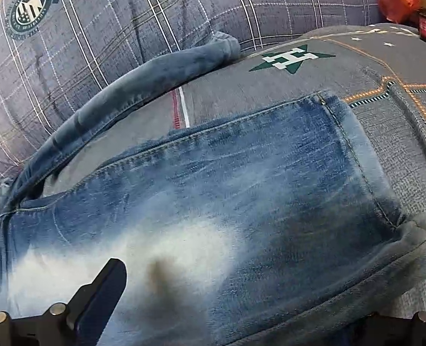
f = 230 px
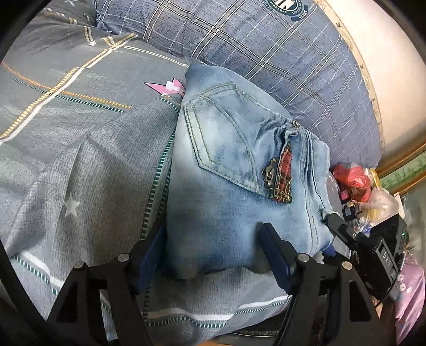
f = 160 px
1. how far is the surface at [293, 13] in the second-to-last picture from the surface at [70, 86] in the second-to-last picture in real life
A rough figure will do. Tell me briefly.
~462 millimeters
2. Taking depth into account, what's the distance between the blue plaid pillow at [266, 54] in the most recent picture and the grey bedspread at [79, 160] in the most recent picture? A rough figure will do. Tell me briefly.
463 millimeters
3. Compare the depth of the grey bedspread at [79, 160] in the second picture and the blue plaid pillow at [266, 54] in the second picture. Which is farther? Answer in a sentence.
The farther one is the blue plaid pillow.
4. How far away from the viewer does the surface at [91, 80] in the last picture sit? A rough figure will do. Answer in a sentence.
It's 131 millimeters away.
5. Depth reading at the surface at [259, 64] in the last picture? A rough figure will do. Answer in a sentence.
Its depth is about 337 millimeters.
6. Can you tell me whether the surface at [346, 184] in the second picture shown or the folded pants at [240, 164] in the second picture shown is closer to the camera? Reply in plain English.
The folded pants at [240, 164] in the second picture shown, it seems.
